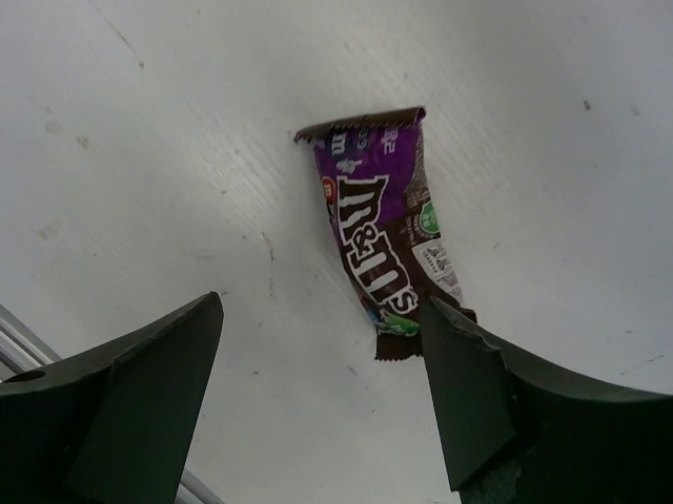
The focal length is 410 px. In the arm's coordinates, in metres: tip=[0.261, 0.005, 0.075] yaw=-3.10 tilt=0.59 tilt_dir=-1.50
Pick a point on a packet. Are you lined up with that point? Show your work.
Packet: pixel (381, 245)
Going straight down, the gripper lands at: (327, 255)
Gap right in the picture: about 0.024 m
Gap up in the picture: about 0.011 m
Picture right, in the arm's axes = (cos(yaw), sin(yaw)) = (cos(-3.10), sin(-3.10)) = (-0.999, -0.042)
Picture up, in the arm's axes = (-sin(yaw), cos(yaw)) = (0.042, -0.999)
Move = gap right * picture right + gap up * picture up = 0.024 * (-0.999, -0.042) + 0.011 * (0.042, -0.999) = (-0.024, -0.012) m
Target = tip + move = (0.261, 0.005) + (-0.024, -0.012) = (0.237, -0.007) m
Length of the move = sqrt((-0.024)^2 + (-0.012)^2) = 0.027 m
Lined up (within 0.02 m)? 0.027 >= 0.02, so no
